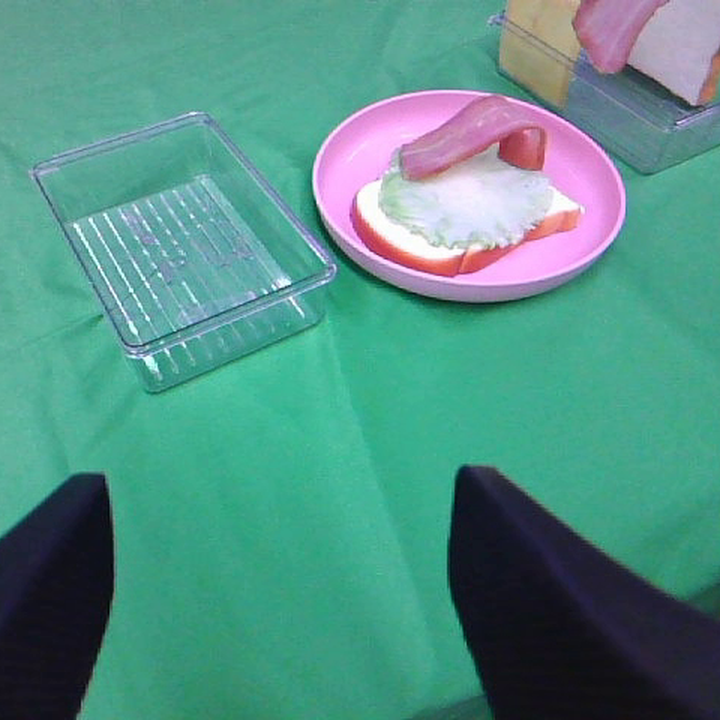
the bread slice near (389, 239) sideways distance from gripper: right: 7.9 centimeters
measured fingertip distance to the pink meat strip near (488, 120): 44.8 centimeters
